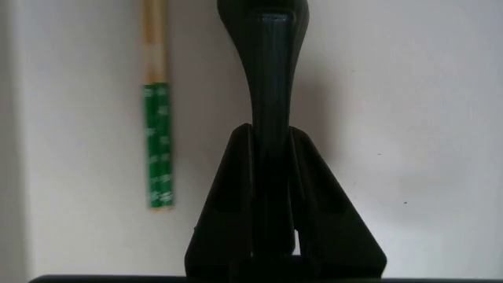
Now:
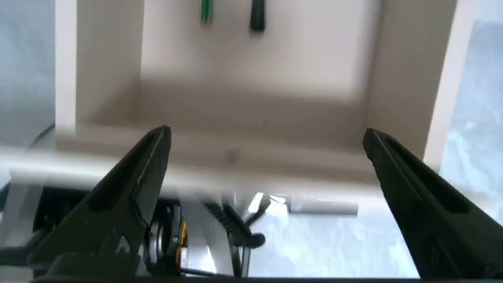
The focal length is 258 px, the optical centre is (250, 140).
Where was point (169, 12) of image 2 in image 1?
[79, 184]
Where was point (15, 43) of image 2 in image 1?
out of view
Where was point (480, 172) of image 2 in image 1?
out of view
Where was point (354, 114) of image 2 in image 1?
out of view
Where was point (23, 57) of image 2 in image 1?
out of view
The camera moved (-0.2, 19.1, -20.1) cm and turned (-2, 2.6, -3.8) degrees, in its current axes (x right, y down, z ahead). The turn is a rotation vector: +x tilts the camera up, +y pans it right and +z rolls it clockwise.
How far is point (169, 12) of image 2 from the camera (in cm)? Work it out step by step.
Same point in image 1: (79, 184)
Lens distortion: small
With the camera's turn undone = (79, 184) rotated by (2, -2.6, 3.8) degrees = (60, 164)
Shift in y = 164 - 12 = 152 px
Pixels from centre = 164 - 140 = 24 px
Depth = (focal length × move down - pixels from centre × move ahead) / shift = (258 × 19.1 - 24 × (-20.1)) / 152 = (4927.8 - (-482.4)) / 152 = 5410.2 / 152 = 35.6 cm
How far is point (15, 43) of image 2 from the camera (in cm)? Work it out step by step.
Same point in image 1: out of view, so can't triangulate
Depth ≈ 76.9 cm
